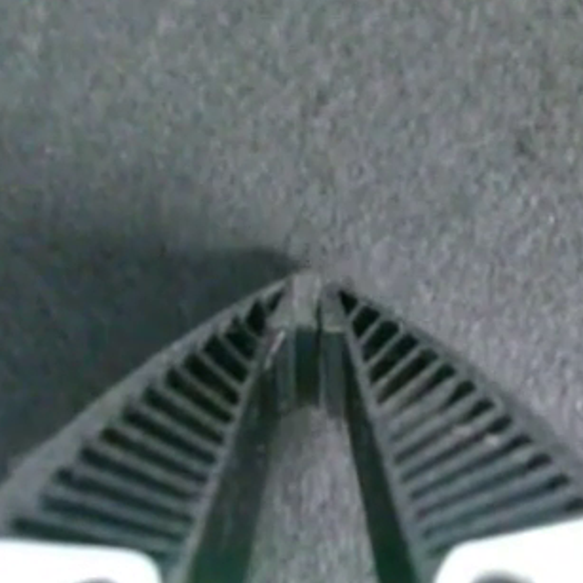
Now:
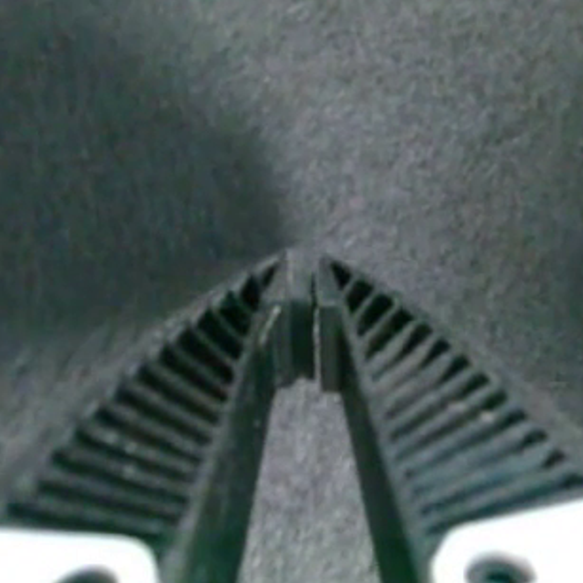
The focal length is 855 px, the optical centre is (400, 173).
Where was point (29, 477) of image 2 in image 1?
on the gripper
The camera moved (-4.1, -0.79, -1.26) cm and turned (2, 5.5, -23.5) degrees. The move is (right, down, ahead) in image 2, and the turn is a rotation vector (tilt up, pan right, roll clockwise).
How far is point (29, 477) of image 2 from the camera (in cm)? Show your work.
Match in image 1: it moves with the camera, so can't triangulate
Estimated depth ≈ 8.3 cm
